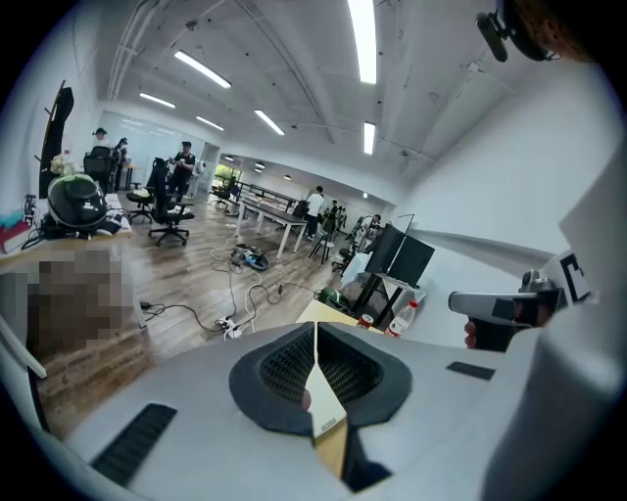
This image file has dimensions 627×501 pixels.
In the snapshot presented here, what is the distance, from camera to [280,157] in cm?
477.5

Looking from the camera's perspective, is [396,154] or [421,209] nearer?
[421,209]

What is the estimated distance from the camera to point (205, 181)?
4703mm

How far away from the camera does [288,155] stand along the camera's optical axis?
471.3 cm

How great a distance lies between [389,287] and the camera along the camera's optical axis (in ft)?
9.312

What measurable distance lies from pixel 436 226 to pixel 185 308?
299.2 cm

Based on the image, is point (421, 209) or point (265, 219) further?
point (265, 219)

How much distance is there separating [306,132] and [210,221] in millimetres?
4260

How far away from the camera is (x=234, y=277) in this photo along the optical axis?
169.0 centimetres

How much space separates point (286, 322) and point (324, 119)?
15.155 ft

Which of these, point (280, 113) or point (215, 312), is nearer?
point (215, 312)

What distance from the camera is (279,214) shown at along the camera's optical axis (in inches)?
103.28

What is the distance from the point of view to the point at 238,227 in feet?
9.392

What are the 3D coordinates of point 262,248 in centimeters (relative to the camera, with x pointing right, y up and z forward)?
(-102.9, 2.5, 283.6)

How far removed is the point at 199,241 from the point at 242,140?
5.049 metres

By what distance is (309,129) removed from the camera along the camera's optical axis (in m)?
4.007

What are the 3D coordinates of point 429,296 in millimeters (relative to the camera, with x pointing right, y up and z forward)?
(1362, -554, 1450)
